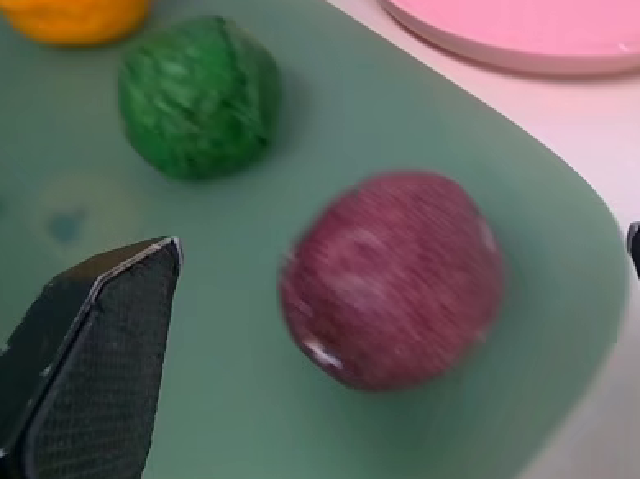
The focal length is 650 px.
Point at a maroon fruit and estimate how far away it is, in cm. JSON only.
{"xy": [393, 281], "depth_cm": 16.1}
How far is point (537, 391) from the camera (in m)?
0.192
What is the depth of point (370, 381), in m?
0.168
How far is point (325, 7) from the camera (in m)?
0.321
